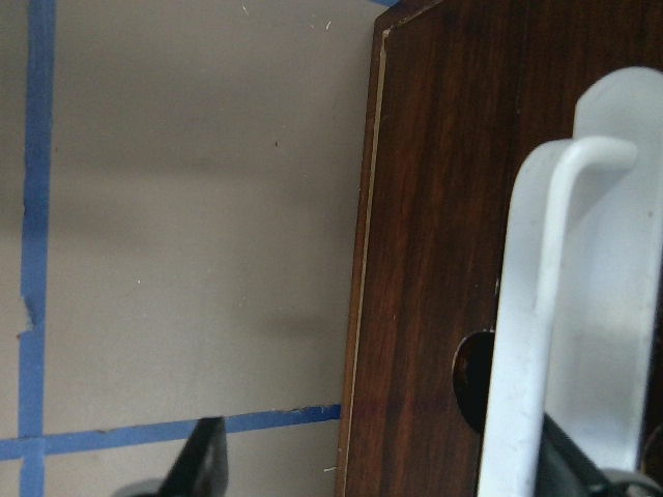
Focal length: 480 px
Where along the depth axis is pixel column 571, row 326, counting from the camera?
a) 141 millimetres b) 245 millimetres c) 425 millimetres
a
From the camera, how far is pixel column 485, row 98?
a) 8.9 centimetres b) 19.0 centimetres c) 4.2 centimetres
b
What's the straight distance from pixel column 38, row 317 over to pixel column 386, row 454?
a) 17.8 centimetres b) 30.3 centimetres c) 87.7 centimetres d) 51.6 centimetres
a
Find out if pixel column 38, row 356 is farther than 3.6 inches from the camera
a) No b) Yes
b
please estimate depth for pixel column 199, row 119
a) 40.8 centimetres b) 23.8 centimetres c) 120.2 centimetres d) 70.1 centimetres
b
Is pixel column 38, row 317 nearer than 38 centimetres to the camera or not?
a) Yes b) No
a
